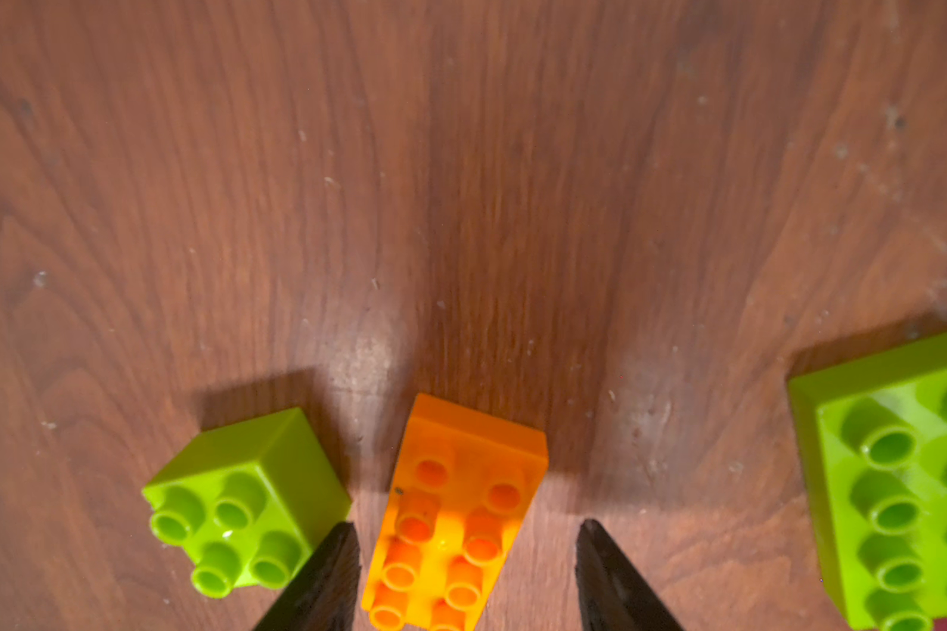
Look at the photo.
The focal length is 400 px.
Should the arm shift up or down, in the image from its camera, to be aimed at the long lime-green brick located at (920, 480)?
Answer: up
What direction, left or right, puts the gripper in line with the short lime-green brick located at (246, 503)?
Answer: left
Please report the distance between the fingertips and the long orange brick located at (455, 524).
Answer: 9mm
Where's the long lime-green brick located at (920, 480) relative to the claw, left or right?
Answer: right
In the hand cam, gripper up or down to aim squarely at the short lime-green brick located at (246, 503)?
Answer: up
